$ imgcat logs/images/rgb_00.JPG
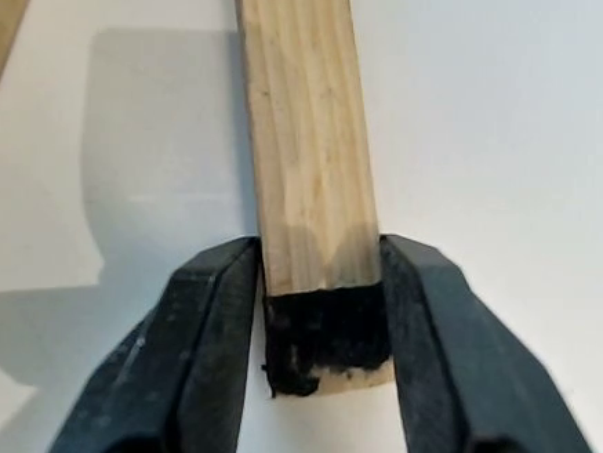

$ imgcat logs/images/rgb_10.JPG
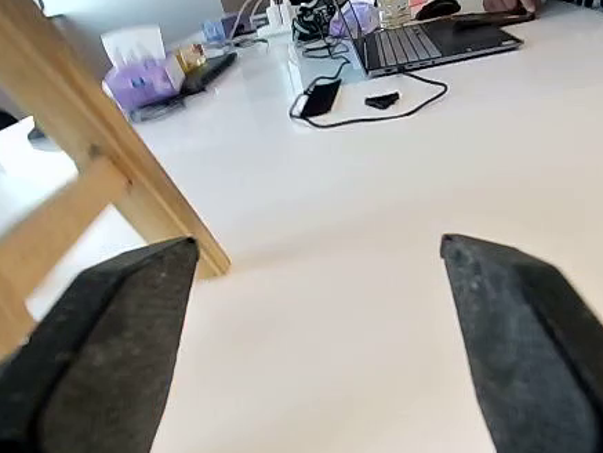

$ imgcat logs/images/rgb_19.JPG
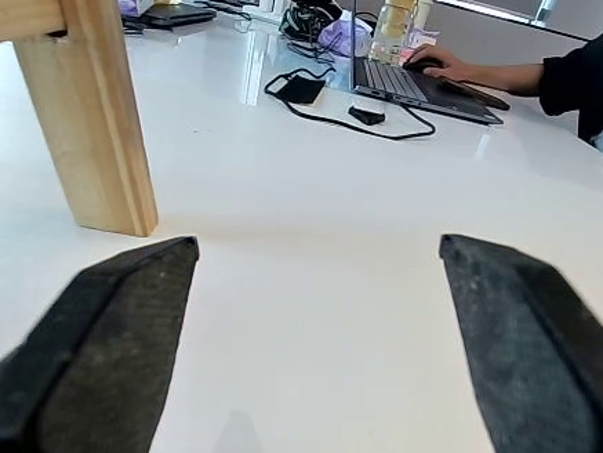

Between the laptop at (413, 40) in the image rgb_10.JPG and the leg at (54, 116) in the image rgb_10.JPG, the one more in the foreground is the leg.
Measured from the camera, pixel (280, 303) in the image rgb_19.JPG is 195 mm away.
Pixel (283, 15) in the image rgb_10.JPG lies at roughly 1184 mm from the camera.
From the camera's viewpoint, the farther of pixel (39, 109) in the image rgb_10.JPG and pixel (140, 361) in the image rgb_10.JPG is pixel (39, 109) in the image rgb_10.JPG.
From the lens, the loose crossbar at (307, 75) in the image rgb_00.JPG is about 103 mm away.
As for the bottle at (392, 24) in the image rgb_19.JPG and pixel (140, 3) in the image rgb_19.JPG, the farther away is the bottle at (392, 24) in the image rgb_19.JPG.
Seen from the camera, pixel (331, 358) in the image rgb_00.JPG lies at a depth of 95 mm.
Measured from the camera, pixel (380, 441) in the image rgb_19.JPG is 145 mm away.
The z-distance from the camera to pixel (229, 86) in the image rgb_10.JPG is 834 mm.
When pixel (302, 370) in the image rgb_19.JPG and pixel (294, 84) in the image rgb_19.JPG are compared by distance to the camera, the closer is pixel (302, 370) in the image rgb_19.JPG.
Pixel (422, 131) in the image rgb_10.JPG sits 454 mm from the camera.
